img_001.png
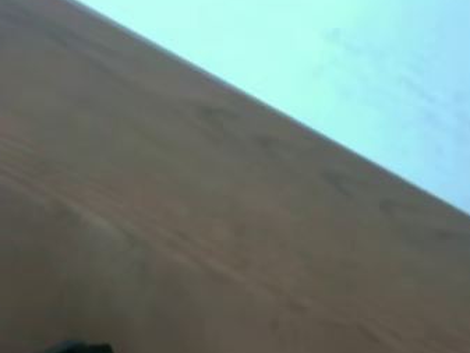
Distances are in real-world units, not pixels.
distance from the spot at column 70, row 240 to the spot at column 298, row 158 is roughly 31.6 cm
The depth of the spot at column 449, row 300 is 52.4 cm.
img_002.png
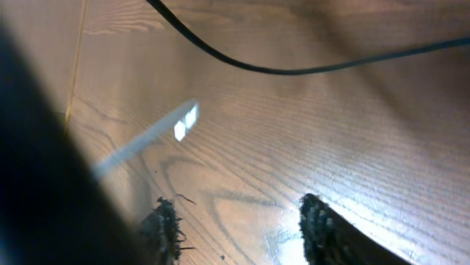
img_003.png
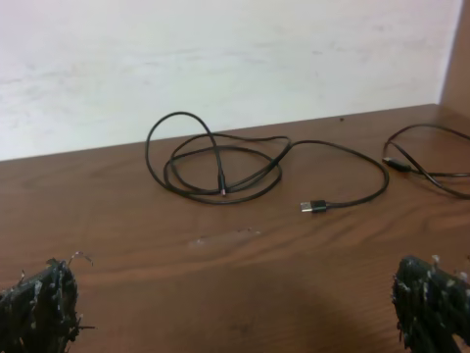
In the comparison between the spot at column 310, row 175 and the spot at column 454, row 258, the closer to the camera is the spot at column 454, row 258.
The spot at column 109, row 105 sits 54.5 cm from the camera.
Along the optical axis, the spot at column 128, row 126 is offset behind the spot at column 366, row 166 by 8.9 cm.
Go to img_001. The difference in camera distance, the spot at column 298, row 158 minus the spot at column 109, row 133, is 11.8 cm.
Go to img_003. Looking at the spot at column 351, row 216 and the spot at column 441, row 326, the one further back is the spot at column 351, row 216.
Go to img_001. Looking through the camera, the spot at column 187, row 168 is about 49.8 cm away.
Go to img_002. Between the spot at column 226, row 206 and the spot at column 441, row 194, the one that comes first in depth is the spot at column 441, row 194.
